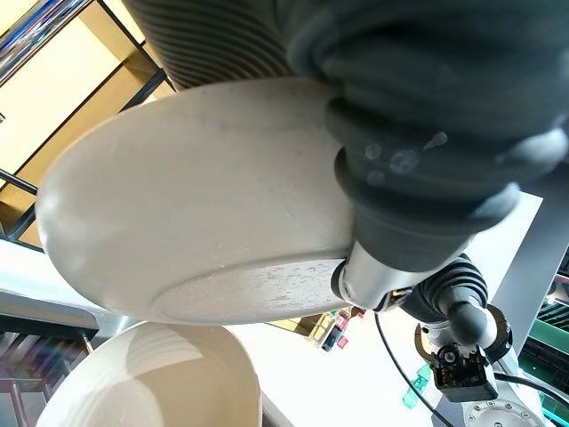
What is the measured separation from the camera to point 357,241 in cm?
9.3

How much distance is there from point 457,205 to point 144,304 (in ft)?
0.456

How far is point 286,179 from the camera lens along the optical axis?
85 millimetres

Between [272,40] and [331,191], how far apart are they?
42 mm

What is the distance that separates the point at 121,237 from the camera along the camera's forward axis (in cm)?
10.3

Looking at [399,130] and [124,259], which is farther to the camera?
[124,259]

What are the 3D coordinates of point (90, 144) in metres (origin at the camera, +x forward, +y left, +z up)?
(0.085, 0.061, 0.026)

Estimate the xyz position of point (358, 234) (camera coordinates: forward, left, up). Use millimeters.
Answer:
(91, -22, -2)

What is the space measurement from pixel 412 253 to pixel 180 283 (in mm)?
91

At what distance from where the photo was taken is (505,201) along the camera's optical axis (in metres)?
0.065

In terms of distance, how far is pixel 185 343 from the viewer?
0.256m

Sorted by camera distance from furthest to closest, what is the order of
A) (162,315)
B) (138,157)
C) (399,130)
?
(162,315)
(138,157)
(399,130)

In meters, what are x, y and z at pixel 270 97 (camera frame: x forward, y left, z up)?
(0.071, 0.005, 0.034)

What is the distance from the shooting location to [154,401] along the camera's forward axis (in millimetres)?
245

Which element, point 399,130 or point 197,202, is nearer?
point 399,130

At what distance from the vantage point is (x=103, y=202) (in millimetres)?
94

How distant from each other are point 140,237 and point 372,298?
3.63 inches

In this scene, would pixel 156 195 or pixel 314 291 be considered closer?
pixel 156 195

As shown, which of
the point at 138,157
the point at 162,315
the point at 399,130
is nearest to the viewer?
the point at 399,130

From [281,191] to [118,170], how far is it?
0.169ft

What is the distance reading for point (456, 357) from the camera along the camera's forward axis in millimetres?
262

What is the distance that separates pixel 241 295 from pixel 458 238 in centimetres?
10.4

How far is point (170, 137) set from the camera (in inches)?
3.18
